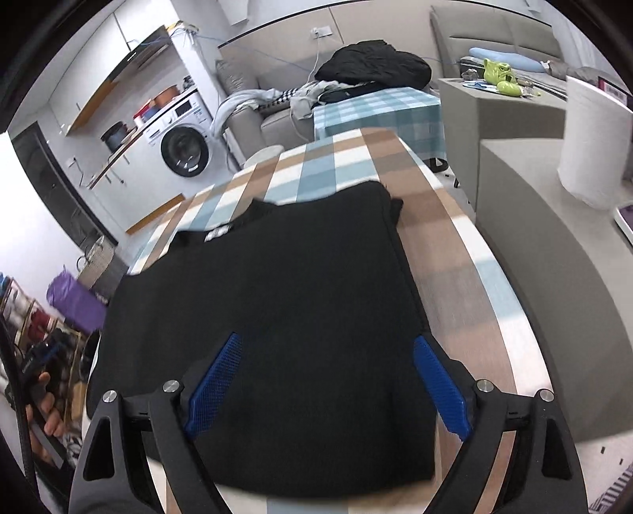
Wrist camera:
What's the depth of the surface at x=394, y=102 in this frame? A rough figure will do.
around 0.92 m
What's the extra depth of the surface at x=328, y=99 beyond the surface at x=507, y=237? A rough figure will do.
around 0.99 m
Give me the range from the camera to the surface at x=436, y=244. A rough figure will do.
around 0.23 m
is the surface at x=242, y=311 more distant from the lens than the surface at x=290, y=86
no
